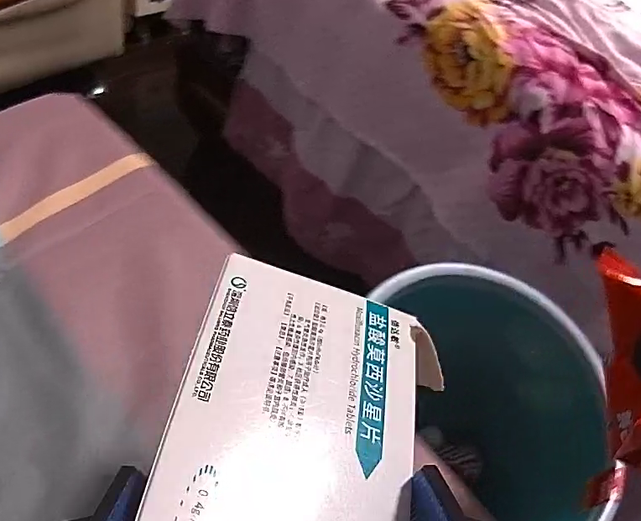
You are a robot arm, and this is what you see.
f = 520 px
real distance the floral bedspread at (584, 123) to point (174, 230) (cm)	34.7
point (174, 230) camera range (cm)	28.3
point (573, 241) → point (162, 518) length (cm)	43.1
